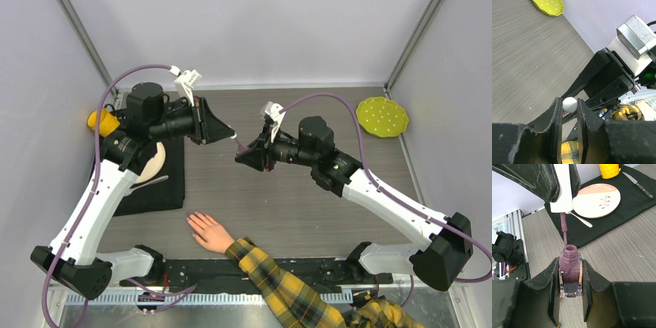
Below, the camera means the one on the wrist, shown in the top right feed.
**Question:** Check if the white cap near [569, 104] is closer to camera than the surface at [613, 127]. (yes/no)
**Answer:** no

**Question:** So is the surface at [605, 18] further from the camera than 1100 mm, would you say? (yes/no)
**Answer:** no

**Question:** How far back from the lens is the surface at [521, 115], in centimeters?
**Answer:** 46.0

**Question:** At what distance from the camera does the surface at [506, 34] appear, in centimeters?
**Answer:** 52.3

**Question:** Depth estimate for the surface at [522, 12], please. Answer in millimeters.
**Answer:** 600

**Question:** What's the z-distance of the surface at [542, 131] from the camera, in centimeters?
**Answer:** 4.2

